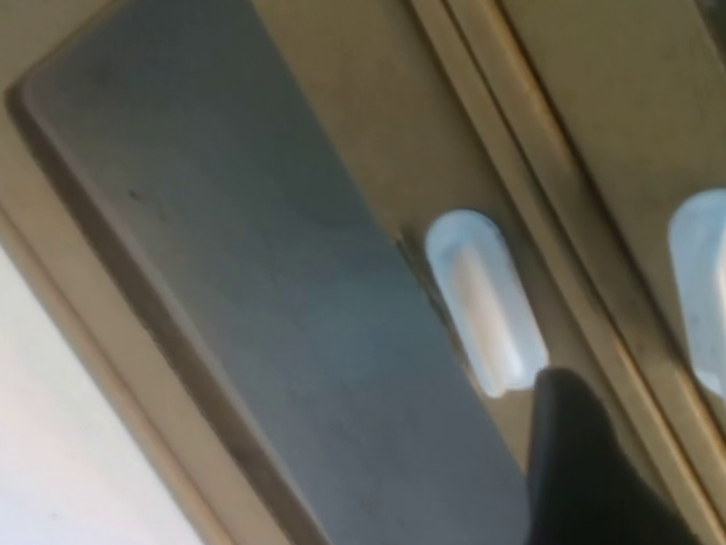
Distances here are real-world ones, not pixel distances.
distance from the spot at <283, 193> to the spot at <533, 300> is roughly 5.7 cm
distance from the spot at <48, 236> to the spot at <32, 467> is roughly 6.1 cm
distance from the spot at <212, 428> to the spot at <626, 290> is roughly 12.3 cm
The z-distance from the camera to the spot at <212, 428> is 22.0 cm.
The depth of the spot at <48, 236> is 21.6 cm.
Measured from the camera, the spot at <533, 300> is 15.5 cm away.
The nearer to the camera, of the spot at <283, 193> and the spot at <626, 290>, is the spot at <626, 290>.
